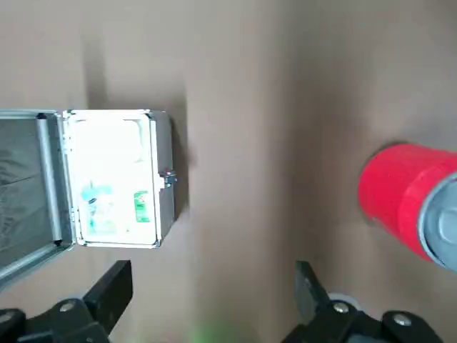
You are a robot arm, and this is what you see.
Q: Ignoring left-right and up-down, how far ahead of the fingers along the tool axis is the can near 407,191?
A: 27.6 centimetres
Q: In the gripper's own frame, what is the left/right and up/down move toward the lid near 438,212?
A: Right: 30.4 centimetres / down: 3.3 centimetres
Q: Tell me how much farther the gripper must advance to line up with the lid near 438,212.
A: 24.1 centimetres
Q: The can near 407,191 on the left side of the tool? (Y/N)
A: N
